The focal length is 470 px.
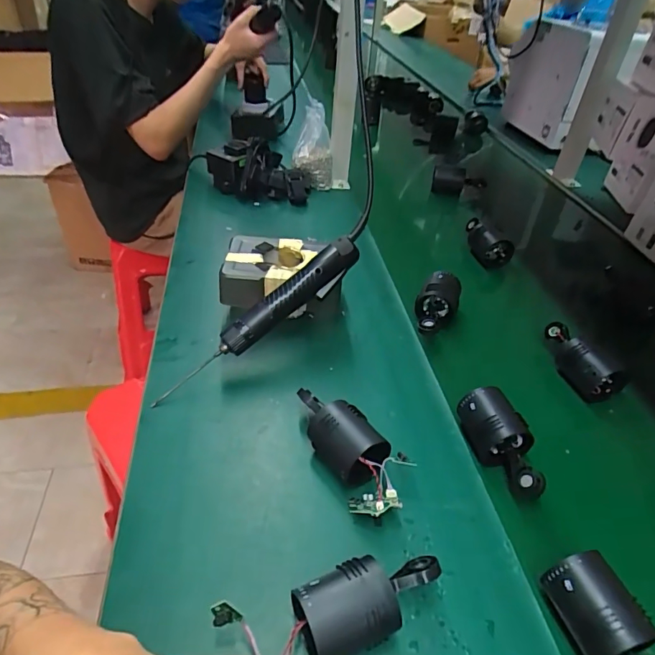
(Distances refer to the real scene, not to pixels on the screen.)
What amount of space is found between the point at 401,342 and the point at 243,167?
51.8 centimetres

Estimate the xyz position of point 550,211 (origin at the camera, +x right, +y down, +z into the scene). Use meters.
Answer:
(0.618, -0.321, 1.297)

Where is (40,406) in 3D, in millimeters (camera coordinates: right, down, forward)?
(-903, 247, 1473)

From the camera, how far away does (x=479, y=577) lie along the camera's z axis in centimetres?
39.9

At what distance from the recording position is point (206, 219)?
2.976ft

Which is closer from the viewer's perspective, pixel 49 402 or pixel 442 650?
pixel 442 650

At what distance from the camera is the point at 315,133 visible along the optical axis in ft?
3.379

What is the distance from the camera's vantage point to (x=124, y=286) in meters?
1.412

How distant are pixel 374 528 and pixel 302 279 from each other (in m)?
0.279

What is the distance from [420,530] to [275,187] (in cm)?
71.5

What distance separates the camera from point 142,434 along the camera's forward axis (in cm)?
48.3

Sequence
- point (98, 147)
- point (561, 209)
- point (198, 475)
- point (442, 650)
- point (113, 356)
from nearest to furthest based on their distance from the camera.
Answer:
1. point (442, 650)
2. point (198, 475)
3. point (98, 147)
4. point (561, 209)
5. point (113, 356)

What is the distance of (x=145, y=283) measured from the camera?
1.839m

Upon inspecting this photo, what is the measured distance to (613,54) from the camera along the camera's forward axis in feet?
3.156

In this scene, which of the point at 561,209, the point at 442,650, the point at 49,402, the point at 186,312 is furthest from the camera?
the point at 49,402

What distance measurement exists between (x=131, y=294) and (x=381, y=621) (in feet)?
4.262

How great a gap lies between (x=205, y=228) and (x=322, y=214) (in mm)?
233

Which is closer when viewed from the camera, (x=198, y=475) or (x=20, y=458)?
(x=198, y=475)

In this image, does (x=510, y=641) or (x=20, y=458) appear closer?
(x=510, y=641)

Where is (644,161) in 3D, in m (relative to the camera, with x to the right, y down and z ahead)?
(0.643, -0.337, 0.950)

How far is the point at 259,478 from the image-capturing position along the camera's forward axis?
45.8 cm

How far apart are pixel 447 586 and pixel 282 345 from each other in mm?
334

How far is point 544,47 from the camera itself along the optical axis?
137.6cm
